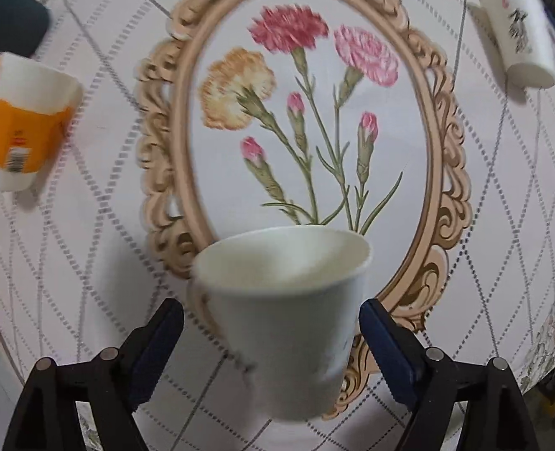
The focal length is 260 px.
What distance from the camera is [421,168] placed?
14.4 cm

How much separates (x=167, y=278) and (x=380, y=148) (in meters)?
0.16

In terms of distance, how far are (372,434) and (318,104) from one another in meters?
0.28

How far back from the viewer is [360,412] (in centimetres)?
16.8

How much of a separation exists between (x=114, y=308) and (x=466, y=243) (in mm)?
266

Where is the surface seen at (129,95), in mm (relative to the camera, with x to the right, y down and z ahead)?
(-101, -91, 139)

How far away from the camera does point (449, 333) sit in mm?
159

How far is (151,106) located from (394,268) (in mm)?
190

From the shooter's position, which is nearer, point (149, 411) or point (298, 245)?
point (298, 245)

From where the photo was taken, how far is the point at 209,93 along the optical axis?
0.458 feet

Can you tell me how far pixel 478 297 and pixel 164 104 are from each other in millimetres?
274

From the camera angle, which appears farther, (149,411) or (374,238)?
(149,411)

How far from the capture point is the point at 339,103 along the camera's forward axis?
140mm

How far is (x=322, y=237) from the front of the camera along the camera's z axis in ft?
0.47

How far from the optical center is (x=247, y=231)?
0.15m

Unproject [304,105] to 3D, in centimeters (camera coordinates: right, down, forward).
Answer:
(1.7, -7.2, 14.1)

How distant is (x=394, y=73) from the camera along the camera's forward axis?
5.37 inches

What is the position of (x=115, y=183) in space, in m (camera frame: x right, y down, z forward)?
(-0.109, -0.029, 0.146)

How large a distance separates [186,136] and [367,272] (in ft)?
0.46

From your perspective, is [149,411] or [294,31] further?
[149,411]

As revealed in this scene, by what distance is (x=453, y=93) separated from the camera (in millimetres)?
137
